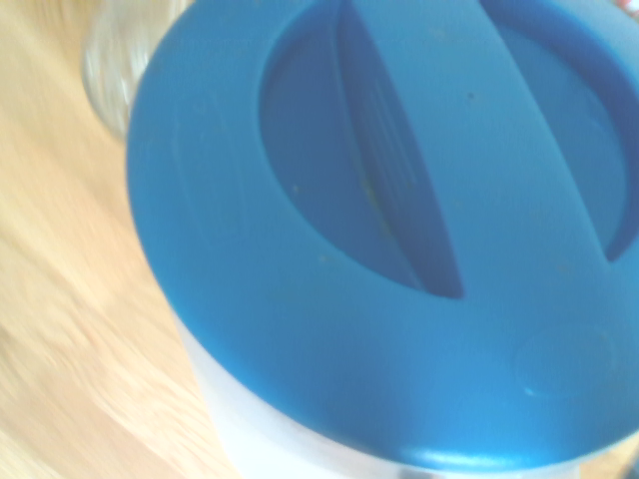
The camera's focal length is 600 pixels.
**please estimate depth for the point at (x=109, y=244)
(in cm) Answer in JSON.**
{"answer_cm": 43.0}

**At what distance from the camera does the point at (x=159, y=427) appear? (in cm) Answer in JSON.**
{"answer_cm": 45.3}

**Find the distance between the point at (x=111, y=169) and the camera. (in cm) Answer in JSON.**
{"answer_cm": 42.8}

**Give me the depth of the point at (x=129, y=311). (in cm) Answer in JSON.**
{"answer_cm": 43.8}

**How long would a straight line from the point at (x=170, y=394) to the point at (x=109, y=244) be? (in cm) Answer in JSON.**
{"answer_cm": 12.0}

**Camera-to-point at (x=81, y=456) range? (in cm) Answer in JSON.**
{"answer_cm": 43.5}

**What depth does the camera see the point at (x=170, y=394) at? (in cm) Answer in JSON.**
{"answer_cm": 45.4}

